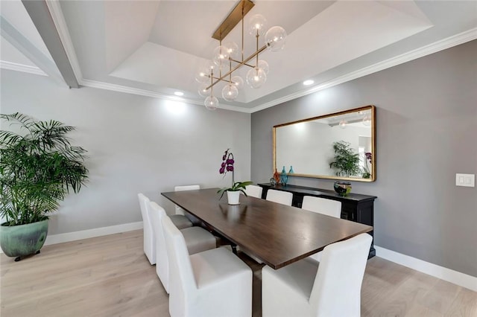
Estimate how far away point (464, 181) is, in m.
2.08
